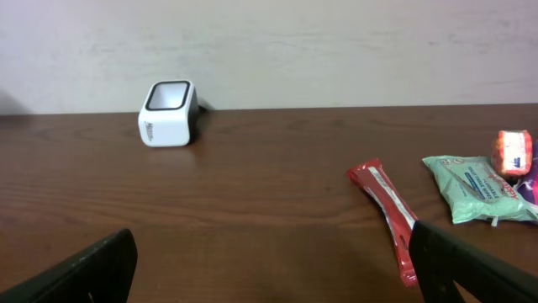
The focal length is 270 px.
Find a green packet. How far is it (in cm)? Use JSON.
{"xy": [471, 187], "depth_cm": 33.5}
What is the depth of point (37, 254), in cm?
30.6
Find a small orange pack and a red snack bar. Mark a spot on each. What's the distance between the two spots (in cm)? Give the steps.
Small orange pack: at (513, 151), depth ≈ 32.8 cm
Red snack bar: at (387, 214), depth ≈ 30.3 cm
Gap in the image plane ≈ 17.9 cm
Depth gap = 32.8 − 30.3 = 2.5 cm
Total distance = √(gap in the image plane² + depth gap²) = √(17.9² + 2.5²) = 18.1 cm
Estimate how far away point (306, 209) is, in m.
0.35
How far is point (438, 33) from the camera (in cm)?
52.3
